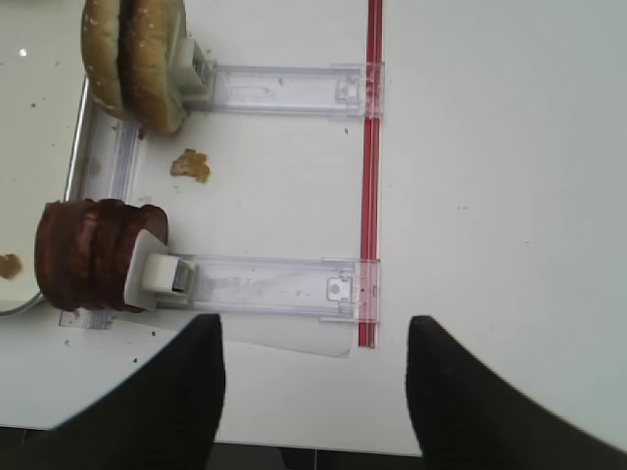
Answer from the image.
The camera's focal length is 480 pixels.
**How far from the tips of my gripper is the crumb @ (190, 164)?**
22.6 cm

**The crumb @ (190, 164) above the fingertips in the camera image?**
yes

